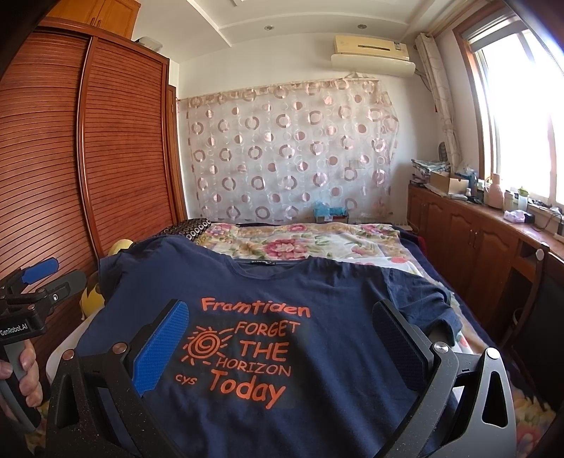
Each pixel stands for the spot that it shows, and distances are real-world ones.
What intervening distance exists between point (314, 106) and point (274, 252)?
1.552 meters

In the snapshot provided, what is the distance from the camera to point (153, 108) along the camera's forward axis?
104.1cm

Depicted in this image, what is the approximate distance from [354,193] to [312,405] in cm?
210.5

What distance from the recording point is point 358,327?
0.288 metres

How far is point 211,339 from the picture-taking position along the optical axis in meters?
0.285

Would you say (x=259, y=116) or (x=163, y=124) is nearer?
(x=163, y=124)

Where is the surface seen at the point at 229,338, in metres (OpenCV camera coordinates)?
(-0.075, 0.137, 0.289)

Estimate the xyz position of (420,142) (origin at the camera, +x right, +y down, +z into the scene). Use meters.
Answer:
(1.407, -1.017, 1.772)

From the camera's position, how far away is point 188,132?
6.784 feet

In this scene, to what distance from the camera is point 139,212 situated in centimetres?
105.7

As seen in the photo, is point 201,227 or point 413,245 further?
point 413,245

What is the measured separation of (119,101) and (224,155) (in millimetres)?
1408

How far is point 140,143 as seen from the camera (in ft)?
3.286

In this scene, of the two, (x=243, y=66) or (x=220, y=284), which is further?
(x=243, y=66)

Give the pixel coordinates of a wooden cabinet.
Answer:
(476, 239)

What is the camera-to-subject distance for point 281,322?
0.313 m

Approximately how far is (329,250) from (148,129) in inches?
51.22

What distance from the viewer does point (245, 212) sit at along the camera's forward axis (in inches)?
90.78
